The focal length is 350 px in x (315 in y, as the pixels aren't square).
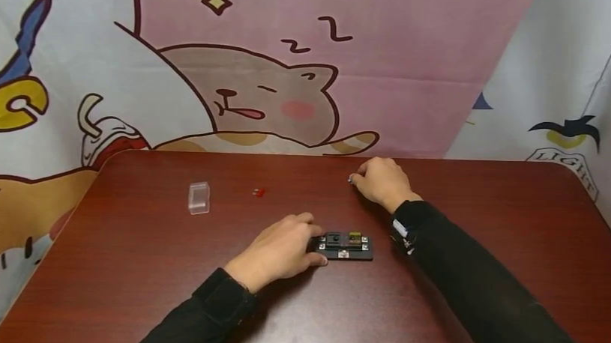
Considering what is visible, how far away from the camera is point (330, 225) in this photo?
0.639 m

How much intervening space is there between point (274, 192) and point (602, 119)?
0.638 m

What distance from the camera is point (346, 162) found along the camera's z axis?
0.749m

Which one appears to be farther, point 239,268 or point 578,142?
point 578,142

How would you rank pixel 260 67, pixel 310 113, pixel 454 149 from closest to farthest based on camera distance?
pixel 260 67 → pixel 310 113 → pixel 454 149

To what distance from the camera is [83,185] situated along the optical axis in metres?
0.708

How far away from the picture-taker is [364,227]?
635 mm

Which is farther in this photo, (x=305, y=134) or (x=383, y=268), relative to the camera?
(x=305, y=134)

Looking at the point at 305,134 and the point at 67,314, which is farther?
the point at 305,134

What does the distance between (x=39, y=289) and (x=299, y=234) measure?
425mm

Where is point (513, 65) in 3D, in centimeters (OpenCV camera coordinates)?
(33.4, -18.7, 52.2)

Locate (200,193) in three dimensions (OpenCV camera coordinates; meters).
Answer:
(-0.201, 0.045, 0.690)

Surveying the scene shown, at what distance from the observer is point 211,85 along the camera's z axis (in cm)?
61.1

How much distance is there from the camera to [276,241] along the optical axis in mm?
509

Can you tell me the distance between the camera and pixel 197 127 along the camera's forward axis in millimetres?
711

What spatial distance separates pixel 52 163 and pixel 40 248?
0.178 metres

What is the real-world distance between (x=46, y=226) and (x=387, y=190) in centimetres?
60.9

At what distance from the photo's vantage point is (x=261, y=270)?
47.3cm

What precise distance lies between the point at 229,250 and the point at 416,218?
12.55 inches

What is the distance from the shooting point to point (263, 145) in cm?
75.0

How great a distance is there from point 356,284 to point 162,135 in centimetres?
50.5

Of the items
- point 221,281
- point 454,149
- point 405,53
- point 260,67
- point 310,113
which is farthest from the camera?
point 454,149

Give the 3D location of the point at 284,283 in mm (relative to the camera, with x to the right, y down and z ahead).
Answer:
(-33, 202, 586)
